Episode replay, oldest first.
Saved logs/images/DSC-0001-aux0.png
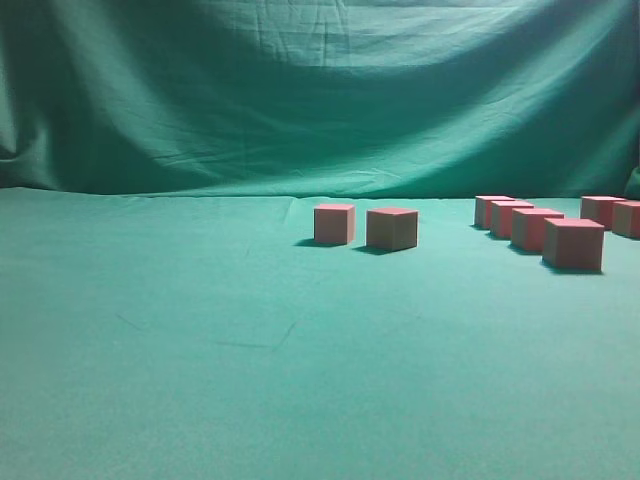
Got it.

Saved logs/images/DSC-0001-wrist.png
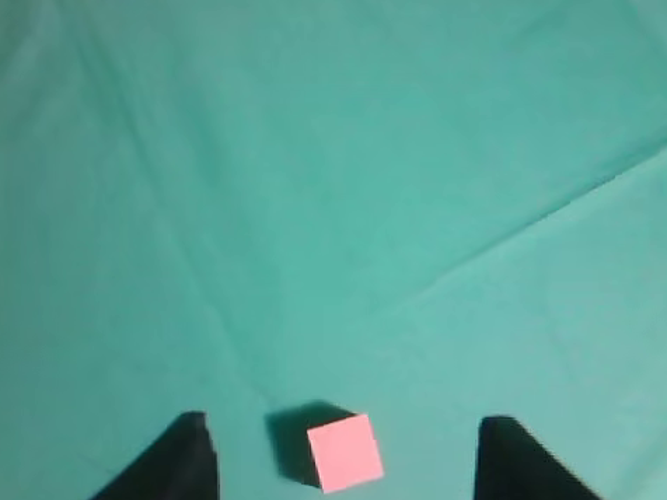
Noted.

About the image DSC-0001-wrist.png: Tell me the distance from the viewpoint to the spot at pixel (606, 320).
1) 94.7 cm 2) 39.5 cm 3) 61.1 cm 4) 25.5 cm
2
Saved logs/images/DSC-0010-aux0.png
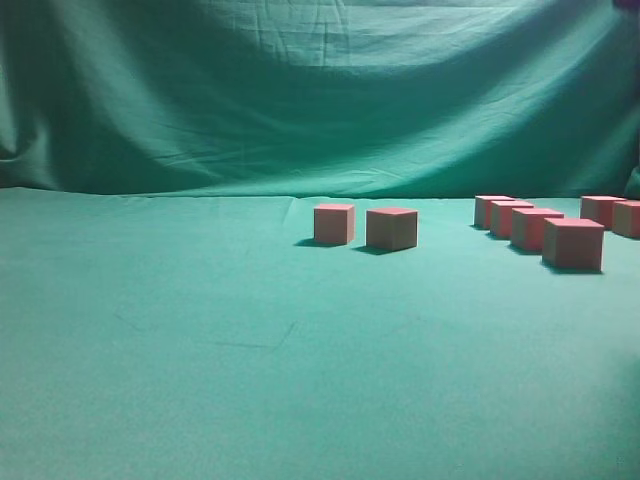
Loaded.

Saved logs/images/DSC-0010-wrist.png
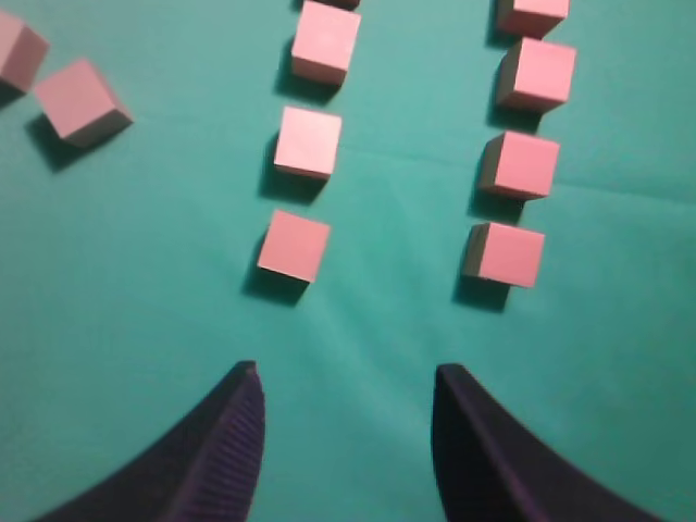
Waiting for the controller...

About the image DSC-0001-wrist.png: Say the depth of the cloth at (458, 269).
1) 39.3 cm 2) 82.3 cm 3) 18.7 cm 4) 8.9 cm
1
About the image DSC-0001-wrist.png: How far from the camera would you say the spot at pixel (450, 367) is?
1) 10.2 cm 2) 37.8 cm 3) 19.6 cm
2
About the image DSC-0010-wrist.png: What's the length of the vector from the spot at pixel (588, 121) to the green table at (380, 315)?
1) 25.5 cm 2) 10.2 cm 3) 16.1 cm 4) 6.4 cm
3
